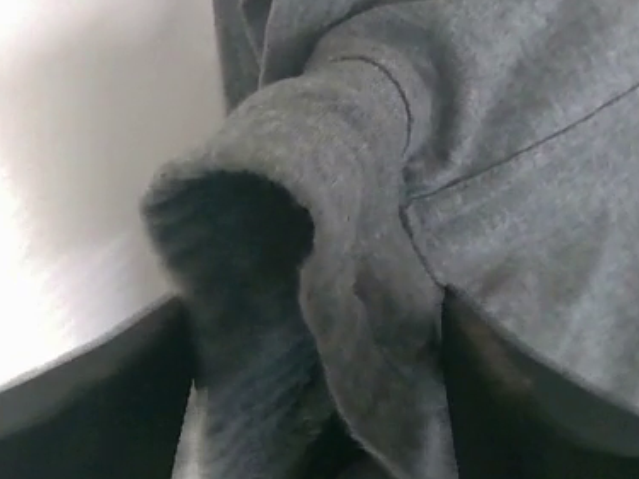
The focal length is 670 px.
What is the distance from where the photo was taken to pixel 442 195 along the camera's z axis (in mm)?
157

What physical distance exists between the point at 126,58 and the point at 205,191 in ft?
0.193

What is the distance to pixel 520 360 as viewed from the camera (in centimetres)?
10.0

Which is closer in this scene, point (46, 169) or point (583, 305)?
point (46, 169)

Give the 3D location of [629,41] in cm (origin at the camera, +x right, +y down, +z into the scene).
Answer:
(7.8, -5.0, 16.4)

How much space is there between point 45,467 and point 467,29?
12.2cm

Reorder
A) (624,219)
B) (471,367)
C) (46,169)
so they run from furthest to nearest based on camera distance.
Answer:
(624,219) > (46,169) > (471,367)

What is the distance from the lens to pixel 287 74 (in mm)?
145

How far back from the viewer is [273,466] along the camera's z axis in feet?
0.443

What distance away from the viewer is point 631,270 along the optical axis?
18.4 cm

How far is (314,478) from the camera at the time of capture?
0.141m

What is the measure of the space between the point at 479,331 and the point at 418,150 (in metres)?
0.054

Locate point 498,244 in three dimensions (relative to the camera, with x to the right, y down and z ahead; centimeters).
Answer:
(4.5, 0.1, 16.6)

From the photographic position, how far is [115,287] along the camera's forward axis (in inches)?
6.76

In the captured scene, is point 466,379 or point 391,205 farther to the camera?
point 391,205

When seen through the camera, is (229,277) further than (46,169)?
No

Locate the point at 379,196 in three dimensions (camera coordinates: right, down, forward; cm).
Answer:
(1.2, -0.9, 13.5)

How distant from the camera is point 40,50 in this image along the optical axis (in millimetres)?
149

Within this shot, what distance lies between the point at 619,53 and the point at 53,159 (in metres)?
0.140

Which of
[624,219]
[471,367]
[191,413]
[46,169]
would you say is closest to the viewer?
[471,367]

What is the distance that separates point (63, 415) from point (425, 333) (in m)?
0.080

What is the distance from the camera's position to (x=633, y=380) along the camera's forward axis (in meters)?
0.196

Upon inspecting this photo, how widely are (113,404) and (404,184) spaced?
85 millimetres
